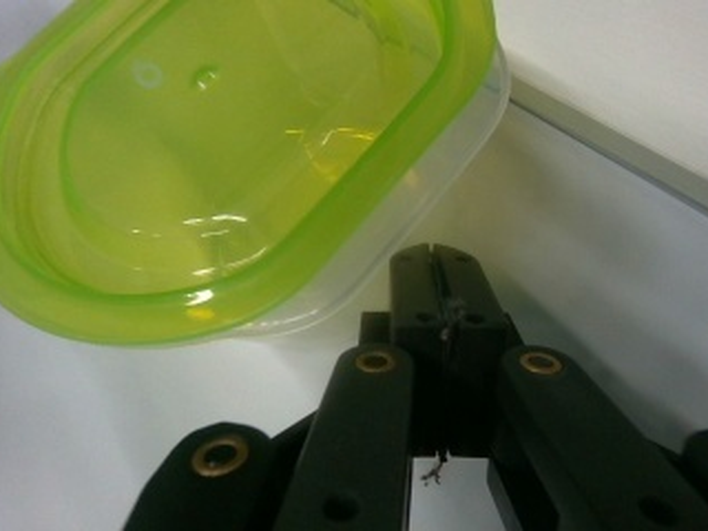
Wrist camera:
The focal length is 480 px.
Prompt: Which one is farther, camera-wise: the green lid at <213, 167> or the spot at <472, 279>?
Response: the green lid at <213, 167>

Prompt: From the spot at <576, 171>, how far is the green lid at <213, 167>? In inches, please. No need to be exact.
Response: 5 in

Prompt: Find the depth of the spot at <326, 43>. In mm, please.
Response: 176 mm

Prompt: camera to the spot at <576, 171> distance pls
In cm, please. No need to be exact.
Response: 13 cm

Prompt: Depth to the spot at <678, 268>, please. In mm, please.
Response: 108 mm

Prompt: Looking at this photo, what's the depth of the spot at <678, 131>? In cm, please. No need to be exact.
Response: 11 cm

